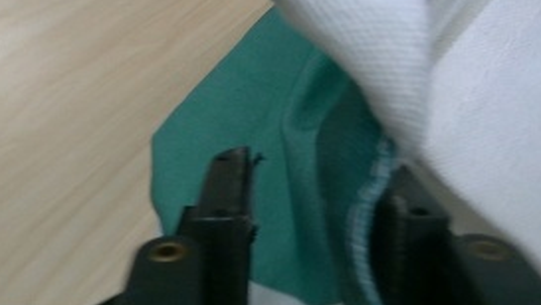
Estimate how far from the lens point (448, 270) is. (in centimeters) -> 7.1 centimeters
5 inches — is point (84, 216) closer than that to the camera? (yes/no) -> no
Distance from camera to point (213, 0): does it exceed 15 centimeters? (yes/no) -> yes
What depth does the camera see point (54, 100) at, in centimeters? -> 25.2 centimeters
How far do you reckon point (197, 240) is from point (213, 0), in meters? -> 0.246 meters
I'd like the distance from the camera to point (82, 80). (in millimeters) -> 259 millimeters
